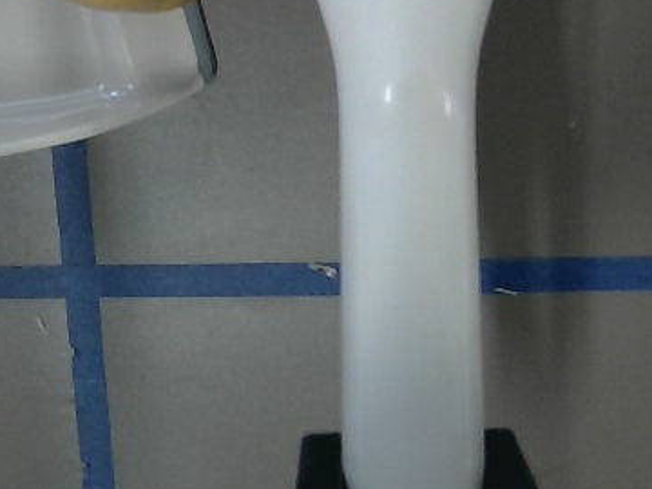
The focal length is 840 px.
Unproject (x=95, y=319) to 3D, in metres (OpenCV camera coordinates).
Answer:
(-0.066, 0.021, 0.246)

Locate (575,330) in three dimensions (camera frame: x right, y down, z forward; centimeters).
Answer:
(6.9, 2.4, 23.5)

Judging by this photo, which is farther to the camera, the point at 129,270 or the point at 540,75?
the point at 129,270

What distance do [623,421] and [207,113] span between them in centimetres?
14.6

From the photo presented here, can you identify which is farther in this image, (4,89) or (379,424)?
(4,89)

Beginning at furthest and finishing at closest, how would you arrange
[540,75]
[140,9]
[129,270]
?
[129,270] → [540,75] → [140,9]

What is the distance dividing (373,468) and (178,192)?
0.374 ft

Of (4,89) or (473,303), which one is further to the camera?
(4,89)

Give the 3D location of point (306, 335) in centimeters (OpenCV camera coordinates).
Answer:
(-0.5, 2.6, 24.2)

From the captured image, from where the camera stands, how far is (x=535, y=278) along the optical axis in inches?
9.14

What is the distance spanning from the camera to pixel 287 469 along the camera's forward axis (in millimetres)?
254

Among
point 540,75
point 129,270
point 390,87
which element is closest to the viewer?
point 390,87

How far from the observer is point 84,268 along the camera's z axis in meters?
0.242

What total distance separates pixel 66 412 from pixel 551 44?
0.174 metres

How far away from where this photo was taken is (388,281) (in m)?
0.144

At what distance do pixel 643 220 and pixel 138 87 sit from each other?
5.50 inches

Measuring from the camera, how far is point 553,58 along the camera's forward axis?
215 mm

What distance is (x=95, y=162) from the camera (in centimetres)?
23.3

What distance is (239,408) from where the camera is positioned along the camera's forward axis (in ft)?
0.821

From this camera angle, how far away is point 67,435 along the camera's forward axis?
0.844 ft

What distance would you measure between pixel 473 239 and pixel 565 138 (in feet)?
0.286

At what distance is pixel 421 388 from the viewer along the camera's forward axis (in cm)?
14.3

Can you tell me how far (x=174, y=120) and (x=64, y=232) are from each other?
47 millimetres
